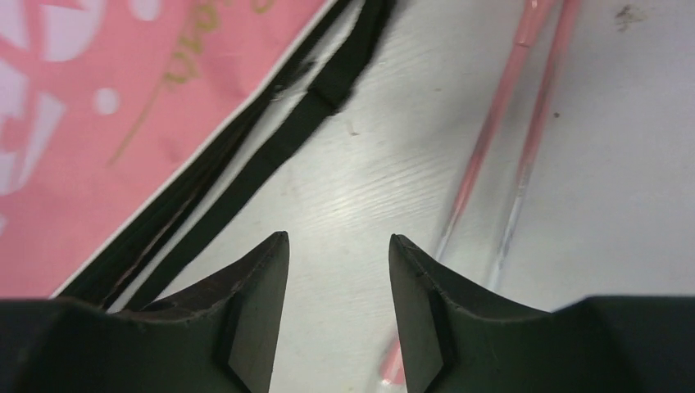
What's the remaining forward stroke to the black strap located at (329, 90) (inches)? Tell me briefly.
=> 3.9 in from the fingertips.
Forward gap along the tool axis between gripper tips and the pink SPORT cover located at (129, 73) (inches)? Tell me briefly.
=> Estimated 5.0 in.
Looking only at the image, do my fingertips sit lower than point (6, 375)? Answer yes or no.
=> No.
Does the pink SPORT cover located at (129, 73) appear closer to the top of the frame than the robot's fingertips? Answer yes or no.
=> Yes.
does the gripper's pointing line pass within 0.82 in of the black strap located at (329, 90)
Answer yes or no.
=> yes
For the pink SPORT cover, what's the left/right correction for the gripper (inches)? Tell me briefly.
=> Close to 5.4 in to the left.
